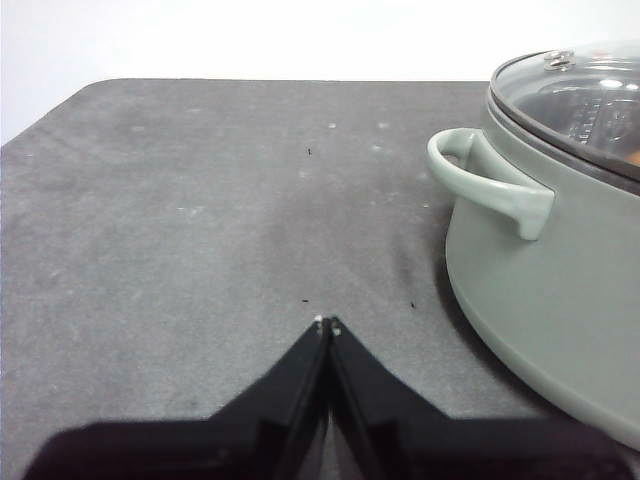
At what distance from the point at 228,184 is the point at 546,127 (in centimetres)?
31.2

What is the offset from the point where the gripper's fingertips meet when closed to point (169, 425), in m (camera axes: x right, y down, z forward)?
(-0.020, -0.004, -0.076)

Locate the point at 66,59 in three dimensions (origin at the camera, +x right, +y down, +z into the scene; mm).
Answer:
(-406, -283, 709)

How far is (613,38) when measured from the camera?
69.4 centimetres

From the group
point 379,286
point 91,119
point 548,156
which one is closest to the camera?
point 548,156

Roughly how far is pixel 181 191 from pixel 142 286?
0.137m

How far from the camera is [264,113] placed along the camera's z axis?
604 mm

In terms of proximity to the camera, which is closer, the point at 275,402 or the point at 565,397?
the point at 275,402

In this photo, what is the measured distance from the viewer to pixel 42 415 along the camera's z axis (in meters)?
0.238

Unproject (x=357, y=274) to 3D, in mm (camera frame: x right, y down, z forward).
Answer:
(22, 25, 334)

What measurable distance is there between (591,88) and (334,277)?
0.697ft

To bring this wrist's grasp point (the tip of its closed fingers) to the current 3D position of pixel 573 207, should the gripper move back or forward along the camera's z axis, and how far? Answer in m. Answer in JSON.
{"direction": "forward", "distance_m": 0.052}

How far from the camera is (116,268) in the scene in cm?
33.7

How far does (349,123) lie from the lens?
574mm

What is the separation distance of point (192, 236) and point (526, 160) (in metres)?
0.262

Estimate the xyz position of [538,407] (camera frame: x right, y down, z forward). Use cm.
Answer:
(11.3, 9.0, 24.5)

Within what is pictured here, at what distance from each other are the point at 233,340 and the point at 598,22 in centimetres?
72.7

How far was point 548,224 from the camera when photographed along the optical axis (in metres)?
0.197

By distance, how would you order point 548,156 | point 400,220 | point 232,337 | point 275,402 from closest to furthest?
point 275,402 → point 548,156 → point 232,337 → point 400,220

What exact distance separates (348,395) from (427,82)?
2.303 feet

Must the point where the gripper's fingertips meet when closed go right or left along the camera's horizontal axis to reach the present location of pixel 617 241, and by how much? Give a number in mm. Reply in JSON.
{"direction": "right", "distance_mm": 111}

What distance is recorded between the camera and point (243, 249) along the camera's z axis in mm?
358

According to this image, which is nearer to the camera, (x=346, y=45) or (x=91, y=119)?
(x=91, y=119)

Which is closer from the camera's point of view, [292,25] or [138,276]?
[138,276]

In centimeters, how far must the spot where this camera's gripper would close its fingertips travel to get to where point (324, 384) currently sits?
2.1

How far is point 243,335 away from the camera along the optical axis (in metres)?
0.284

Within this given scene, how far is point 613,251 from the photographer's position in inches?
6.97
